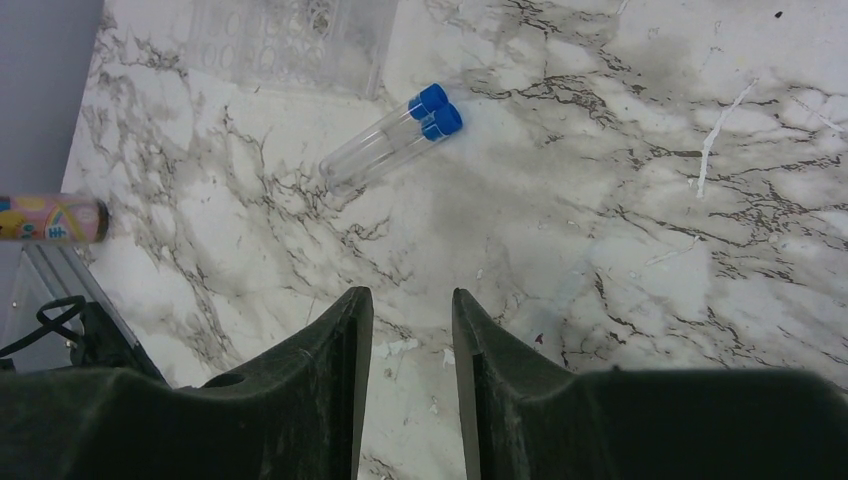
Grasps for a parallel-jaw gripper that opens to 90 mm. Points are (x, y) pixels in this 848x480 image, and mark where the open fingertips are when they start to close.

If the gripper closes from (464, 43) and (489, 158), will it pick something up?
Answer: No

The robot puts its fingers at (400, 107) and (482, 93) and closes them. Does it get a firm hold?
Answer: Yes

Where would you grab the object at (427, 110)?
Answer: [[406, 144], [471, 87]]

